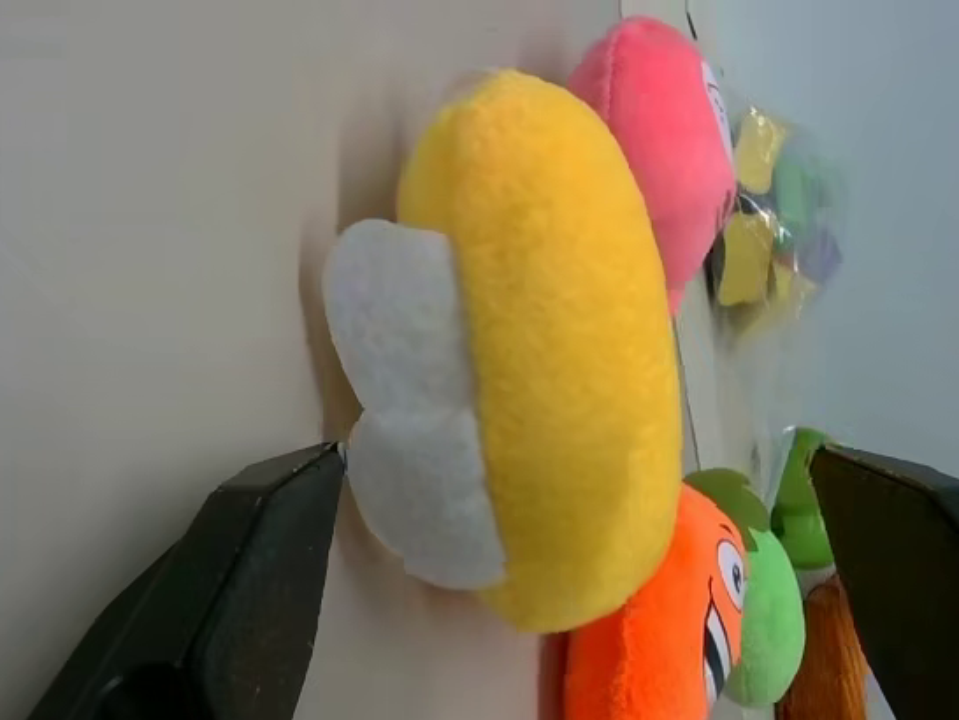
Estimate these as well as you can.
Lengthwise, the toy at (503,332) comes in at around ten centimetres.
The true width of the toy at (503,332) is six centimetres.
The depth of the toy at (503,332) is eleven centimetres.
